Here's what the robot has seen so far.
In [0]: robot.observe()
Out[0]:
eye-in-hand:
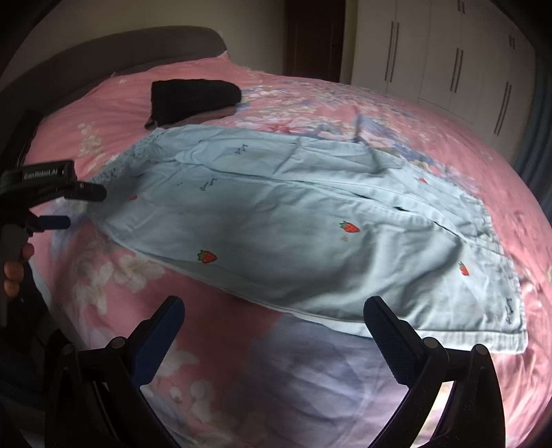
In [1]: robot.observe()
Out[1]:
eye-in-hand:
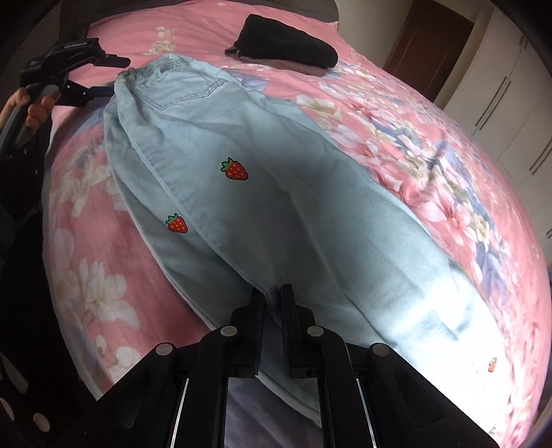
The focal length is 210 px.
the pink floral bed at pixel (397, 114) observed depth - 358 millimeters.
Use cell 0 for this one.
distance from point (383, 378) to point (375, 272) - 90 millimeters.
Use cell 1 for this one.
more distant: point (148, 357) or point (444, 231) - Point (444, 231).
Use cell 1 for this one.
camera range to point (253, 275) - 112 millimeters.
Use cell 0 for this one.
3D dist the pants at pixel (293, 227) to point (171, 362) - 162 millimeters.
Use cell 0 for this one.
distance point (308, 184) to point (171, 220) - 156 millimeters.
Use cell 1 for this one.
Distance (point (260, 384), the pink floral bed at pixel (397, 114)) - 519 millimeters.
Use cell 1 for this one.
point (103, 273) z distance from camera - 95 millimeters.
